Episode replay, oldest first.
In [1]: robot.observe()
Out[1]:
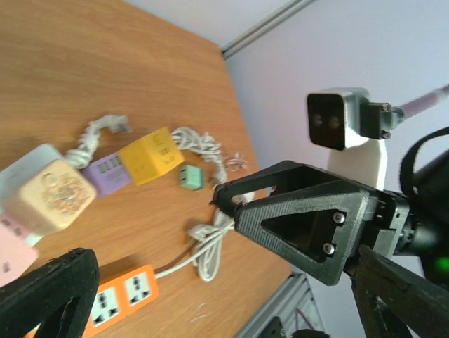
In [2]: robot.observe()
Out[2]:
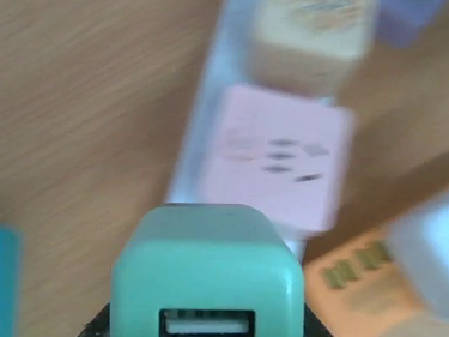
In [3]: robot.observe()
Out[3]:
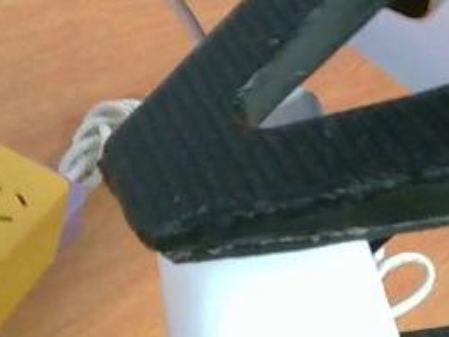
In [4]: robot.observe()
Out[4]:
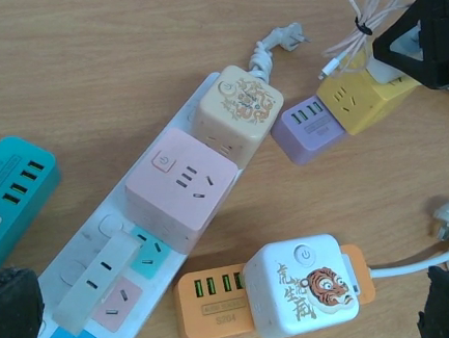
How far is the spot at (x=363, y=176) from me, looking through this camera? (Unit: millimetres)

418 mm.

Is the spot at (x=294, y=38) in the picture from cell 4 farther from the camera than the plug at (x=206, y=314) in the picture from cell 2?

Yes.

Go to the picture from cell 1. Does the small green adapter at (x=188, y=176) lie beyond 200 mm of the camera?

Yes.

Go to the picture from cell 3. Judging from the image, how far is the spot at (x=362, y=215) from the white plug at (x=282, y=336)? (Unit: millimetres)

19 mm.

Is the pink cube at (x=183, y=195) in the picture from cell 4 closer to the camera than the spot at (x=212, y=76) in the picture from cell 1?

Yes.

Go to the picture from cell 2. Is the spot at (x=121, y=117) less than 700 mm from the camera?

Yes.

